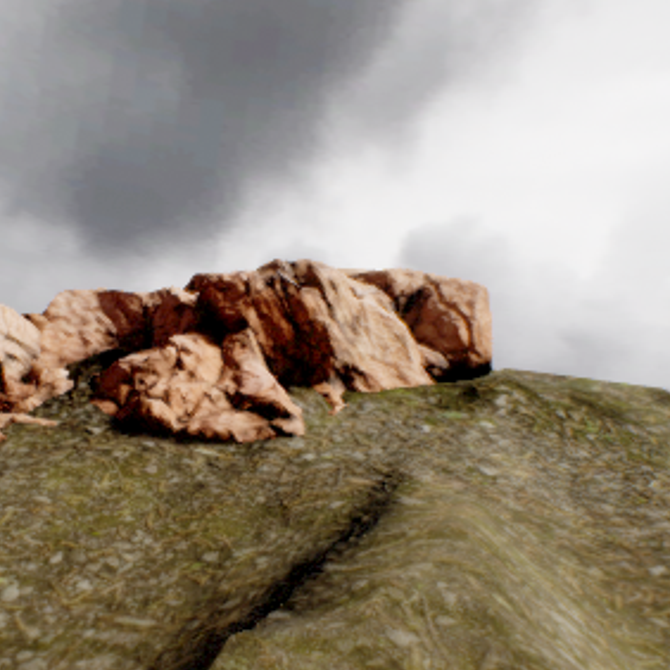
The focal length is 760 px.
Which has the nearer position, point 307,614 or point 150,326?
point 307,614

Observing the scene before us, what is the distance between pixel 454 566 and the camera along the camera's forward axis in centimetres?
2354

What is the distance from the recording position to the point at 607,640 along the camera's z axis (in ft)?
85.7

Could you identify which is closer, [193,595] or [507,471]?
[193,595]

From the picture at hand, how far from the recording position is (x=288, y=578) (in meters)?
26.6

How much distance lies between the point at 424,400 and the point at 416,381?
328cm

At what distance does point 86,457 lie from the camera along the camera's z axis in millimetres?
43543

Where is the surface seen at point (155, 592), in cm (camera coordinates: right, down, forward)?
(-732, 1058, 2925)

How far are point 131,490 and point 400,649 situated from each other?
25.1m

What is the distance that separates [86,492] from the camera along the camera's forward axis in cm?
3897

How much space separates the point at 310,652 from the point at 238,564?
14.0 meters

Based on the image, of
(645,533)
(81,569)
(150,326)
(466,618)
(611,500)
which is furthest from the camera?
(150,326)

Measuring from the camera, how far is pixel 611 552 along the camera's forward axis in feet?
118

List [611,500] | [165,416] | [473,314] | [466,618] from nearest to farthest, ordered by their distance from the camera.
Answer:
[466,618] < [611,500] < [165,416] < [473,314]

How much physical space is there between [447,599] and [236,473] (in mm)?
23780

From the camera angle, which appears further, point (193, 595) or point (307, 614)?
point (193, 595)

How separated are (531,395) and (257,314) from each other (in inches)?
818

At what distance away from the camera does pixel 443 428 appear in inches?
2040

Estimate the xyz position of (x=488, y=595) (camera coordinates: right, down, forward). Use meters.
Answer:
(4.20, 7.50, 21.86)

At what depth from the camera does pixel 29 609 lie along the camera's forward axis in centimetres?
2794

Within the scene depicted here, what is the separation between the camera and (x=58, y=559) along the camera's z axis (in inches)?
1265

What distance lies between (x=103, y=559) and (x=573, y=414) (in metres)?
36.2

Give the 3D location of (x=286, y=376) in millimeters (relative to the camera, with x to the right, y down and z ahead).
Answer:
(-3958, 3447, 57250)
